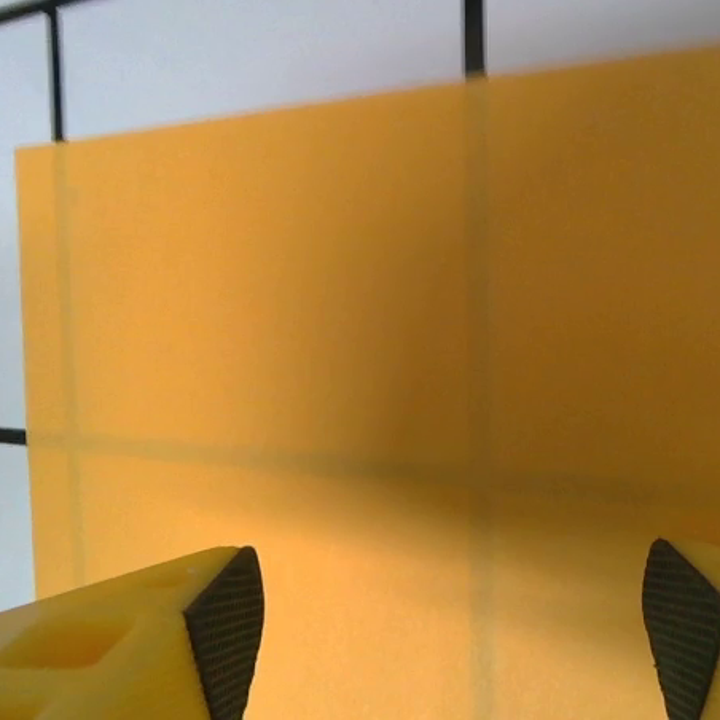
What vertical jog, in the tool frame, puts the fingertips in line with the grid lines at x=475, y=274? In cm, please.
up by 3.5
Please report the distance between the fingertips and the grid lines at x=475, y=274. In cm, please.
4.8
